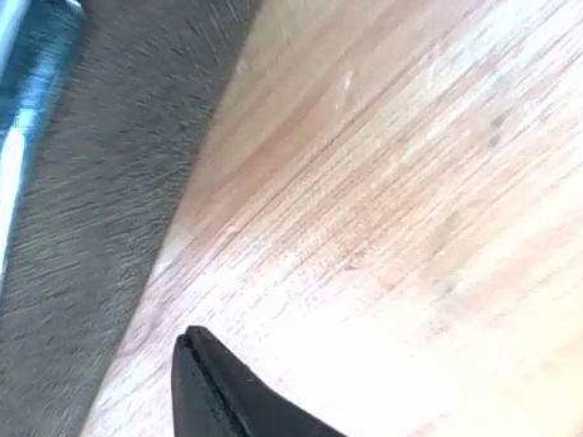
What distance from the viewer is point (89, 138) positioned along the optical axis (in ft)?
0.557

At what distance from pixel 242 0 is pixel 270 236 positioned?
49mm

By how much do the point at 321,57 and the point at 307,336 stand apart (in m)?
0.061

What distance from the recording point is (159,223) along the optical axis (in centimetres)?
18.0

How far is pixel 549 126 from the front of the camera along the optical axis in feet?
0.562

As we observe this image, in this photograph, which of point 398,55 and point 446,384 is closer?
point 398,55

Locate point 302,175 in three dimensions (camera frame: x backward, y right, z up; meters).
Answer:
(-0.176, 0.001, 0.009)

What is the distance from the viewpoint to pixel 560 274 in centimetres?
18.1

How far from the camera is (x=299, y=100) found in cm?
17.1

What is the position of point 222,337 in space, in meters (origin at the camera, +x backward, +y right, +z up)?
(-0.188, -0.016, -0.027)

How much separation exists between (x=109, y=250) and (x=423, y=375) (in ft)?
0.243

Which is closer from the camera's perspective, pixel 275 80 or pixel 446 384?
pixel 275 80

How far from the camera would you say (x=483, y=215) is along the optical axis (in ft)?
0.582

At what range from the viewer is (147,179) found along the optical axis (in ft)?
0.574

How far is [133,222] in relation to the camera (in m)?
0.178

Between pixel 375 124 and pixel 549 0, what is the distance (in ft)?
0.119

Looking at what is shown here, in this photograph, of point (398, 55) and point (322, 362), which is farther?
point (322, 362)
